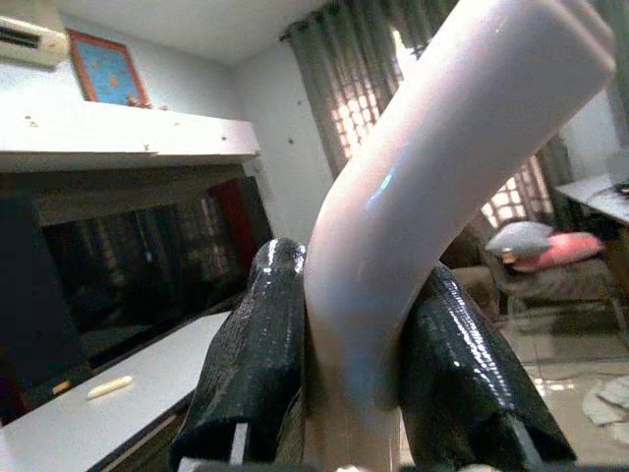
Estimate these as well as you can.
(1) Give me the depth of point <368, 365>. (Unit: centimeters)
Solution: about 6.8 centimeters
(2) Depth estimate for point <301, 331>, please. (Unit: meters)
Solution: about 0.065 meters
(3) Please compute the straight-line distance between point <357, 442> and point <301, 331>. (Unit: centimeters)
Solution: about 2.8 centimeters
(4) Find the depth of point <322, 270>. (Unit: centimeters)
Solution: about 6.6 centimeters
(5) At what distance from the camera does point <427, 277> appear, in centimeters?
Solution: about 6.6 centimeters
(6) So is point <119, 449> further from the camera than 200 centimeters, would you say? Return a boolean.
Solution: false
